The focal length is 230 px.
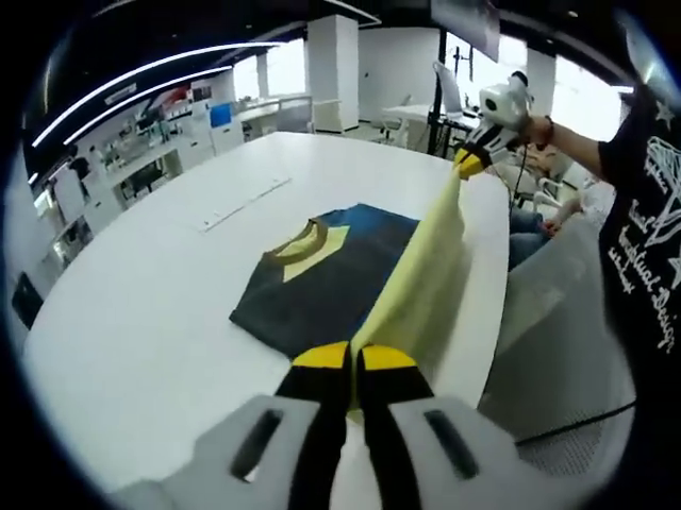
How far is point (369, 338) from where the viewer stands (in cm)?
12.3

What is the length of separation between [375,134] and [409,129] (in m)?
1.54

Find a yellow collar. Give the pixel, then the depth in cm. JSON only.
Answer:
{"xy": [304, 242], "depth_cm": 38.7}

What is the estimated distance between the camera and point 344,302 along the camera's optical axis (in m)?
0.30

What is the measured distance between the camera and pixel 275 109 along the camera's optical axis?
241.0 cm

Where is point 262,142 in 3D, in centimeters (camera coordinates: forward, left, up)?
(95.5, 43.5, 53.8)

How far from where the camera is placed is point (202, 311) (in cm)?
28.5

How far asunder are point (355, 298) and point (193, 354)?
0.25m

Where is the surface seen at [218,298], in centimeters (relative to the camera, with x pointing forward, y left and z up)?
(30.6, 20.8, -7.2)

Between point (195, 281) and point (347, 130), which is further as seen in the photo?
point (347, 130)

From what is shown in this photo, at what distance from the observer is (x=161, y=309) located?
279 mm

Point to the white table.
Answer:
(137, 319)

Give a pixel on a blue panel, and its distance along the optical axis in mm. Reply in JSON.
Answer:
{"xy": [378, 223], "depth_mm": 420}

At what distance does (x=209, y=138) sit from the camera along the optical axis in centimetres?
175.2

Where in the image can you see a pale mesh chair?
(553,319)

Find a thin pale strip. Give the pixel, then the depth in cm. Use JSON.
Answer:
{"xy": [244, 202], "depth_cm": 51.6}

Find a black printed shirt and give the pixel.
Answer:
[649,214]

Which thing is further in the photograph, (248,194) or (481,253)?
(248,194)

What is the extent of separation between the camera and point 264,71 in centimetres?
409.8

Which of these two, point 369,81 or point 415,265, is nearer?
point 415,265

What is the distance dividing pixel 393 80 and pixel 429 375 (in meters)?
4.95

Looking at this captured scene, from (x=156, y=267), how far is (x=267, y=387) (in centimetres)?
37.3

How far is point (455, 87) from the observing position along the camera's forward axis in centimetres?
73.6
